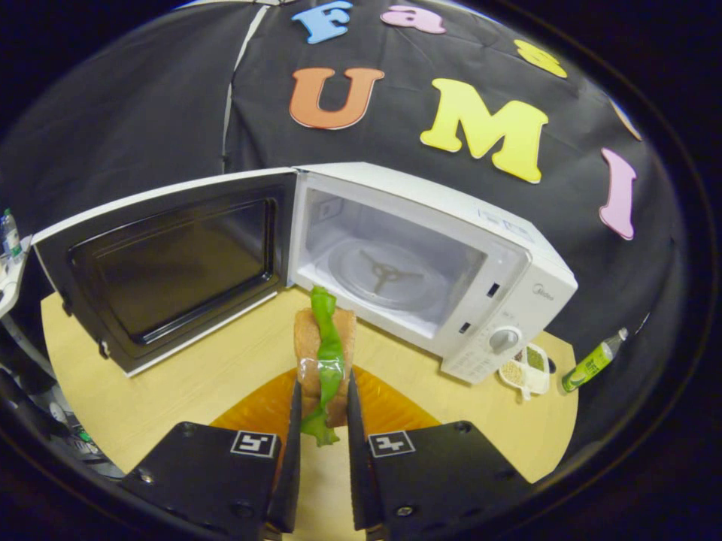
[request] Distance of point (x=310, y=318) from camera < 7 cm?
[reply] no
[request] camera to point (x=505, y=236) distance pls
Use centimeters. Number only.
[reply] 25.2
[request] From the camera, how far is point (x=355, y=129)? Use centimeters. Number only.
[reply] 58.9
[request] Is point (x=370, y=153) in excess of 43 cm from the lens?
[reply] yes
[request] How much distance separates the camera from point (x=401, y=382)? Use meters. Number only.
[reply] 0.323
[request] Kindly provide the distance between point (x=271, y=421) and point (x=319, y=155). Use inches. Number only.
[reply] 29.3
